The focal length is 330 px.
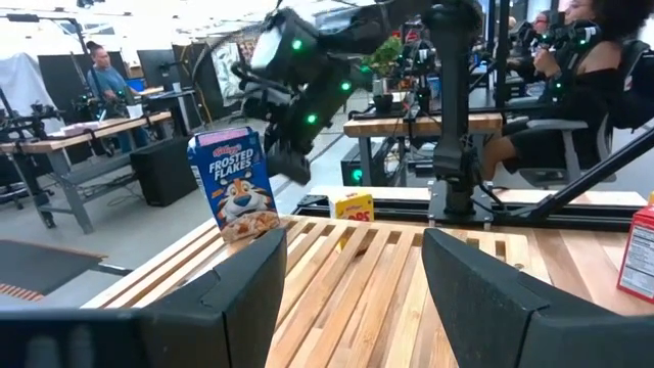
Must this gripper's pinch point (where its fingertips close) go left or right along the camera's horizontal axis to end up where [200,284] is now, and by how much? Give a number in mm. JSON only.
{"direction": "left", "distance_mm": 36}

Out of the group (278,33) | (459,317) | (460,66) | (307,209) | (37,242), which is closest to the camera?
(459,317)

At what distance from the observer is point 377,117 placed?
194.0 centimetres

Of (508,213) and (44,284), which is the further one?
(44,284)

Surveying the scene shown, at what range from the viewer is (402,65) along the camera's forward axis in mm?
1978

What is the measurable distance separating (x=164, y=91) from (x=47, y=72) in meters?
1.20

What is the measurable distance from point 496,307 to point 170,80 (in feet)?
16.52

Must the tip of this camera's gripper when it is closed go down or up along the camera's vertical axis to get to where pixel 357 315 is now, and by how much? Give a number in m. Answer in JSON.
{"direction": "down", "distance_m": 0.087}

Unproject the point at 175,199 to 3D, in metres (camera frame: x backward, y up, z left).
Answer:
(-3.299, -0.133, 1.541)

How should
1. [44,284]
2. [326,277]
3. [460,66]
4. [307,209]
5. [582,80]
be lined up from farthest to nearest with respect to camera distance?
[44,284] > [582,80] > [307,209] > [460,66] > [326,277]

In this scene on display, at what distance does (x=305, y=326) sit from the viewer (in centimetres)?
26.7

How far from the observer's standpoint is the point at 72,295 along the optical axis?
2.01 metres

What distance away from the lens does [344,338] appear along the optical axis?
0.822 ft

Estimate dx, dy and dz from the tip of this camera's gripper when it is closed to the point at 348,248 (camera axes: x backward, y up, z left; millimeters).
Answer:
(-253, -49, -11)

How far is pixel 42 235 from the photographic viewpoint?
292.1cm

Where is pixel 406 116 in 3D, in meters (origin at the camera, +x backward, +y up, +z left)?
(-1.842, 0.392, -0.428)

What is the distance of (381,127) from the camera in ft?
5.84

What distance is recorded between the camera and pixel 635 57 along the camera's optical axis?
1694 mm

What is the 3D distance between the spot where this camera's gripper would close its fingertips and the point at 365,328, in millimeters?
174

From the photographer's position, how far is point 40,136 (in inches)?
111.71

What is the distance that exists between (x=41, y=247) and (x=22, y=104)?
1333 millimetres

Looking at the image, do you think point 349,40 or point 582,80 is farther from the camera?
point 582,80

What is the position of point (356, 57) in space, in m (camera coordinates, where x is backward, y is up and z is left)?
(-0.403, 0.157, -0.033)

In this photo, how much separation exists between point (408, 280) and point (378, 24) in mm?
297

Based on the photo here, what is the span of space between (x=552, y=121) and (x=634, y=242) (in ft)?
5.49

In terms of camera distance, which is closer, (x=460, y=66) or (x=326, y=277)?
(x=326, y=277)

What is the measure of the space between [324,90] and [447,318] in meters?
0.35
